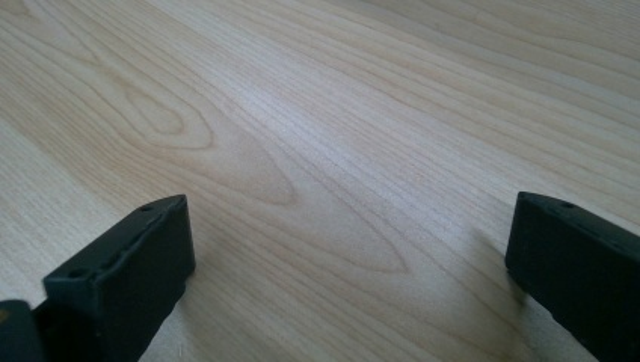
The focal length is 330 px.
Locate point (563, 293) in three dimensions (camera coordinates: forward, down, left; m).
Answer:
(0.070, 0.024, -0.052)

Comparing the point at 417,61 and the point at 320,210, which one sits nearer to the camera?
the point at 320,210

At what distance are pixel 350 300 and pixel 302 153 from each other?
0.175 feet

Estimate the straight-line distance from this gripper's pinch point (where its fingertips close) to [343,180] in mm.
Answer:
7

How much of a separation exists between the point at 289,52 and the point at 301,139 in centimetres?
4.6

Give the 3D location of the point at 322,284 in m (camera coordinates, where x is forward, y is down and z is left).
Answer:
(0.100, 0.032, -0.001)

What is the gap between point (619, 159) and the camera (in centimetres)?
11.9

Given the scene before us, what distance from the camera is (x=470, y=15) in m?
0.153

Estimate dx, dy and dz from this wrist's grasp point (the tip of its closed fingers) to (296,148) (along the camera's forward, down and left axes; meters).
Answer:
(0.009, -0.018, 0.017)

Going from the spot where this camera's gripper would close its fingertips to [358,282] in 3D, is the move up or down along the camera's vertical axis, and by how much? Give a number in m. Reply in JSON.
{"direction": "down", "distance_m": 0.025}

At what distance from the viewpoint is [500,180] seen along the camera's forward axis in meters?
0.115

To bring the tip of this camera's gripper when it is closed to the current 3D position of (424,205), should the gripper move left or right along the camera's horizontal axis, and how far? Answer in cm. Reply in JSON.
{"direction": "right", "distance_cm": 2.7}

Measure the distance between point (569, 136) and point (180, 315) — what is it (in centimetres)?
15.0

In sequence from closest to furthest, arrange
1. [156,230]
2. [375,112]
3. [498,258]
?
[156,230] < [498,258] < [375,112]

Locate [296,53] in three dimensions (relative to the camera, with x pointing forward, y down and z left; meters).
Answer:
(0.142, -0.055, 0.010)

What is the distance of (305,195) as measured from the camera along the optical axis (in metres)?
0.113

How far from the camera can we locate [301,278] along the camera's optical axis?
101 mm

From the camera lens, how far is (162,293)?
0.232 ft

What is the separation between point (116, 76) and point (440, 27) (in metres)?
0.143

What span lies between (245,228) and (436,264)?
0.062 metres

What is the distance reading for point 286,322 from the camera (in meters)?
0.095

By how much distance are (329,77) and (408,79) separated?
0.033m

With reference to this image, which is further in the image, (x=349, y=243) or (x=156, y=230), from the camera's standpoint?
(x=349, y=243)

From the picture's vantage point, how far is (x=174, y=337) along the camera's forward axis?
0.308 ft

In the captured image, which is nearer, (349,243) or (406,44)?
(349,243)

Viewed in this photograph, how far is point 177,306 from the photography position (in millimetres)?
97

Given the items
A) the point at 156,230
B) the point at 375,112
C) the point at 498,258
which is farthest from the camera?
the point at 375,112
